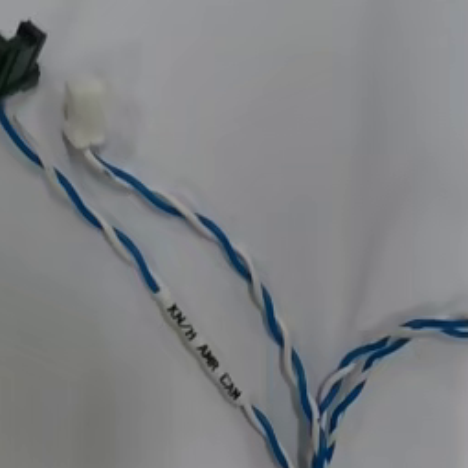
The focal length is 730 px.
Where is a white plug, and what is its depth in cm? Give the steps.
Pixel: (83, 107)
Opposite edges: (83, 78), (83, 149)
Size in pixels = 149 - 78 = 71 px
Actual size ≈ 1.0 cm
Depth = focal length · actual size / size in pixels = 730 · 1.0 / 71 = 10.3 cm
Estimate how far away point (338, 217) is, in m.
0.110
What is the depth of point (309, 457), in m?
0.120
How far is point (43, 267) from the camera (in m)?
0.111
